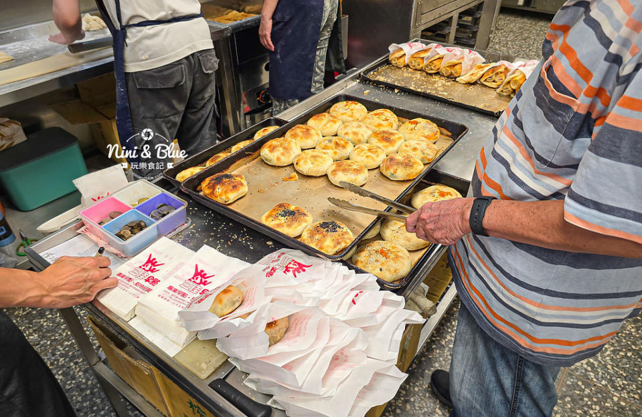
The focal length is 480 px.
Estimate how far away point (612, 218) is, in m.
0.652
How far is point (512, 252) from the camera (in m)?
0.817
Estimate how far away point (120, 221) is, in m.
1.026
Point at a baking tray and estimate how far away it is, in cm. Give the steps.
Pixel: (309, 186)
Opposite edges: (197, 200), (466, 130)
Size in pixels = √((466 − 197)² + (200 − 130)²) = 278 px
Physical size ≈ 71.5 cm
Depth = focal length × physical size ÷ size in pixels = 480 × 71.5 ÷ 278 = 123.5 cm
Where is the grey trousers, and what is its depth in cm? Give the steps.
Pixel: (173, 109)
Opposite edges: (141, 176), (200, 51)
Size in pixels = √((200 − 141)² + (176 − 51)²) = 138 px
Physical size ≈ 49.0 cm
Depth = focal length × physical size ÷ size in pixels = 480 × 49.0 ÷ 138 = 170.4 cm
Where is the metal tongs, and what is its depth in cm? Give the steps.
Pixel: (373, 197)
Opposite edges: (328, 197), (411, 213)
Size in pixels = √((411 − 328)² + (213 − 197)²) = 85 px
Physical size ≈ 18.8 cm
Depth = focal length × physical size ÷ size in pixels = 480 × 18.8 ÷ 85 = 106.2 cm
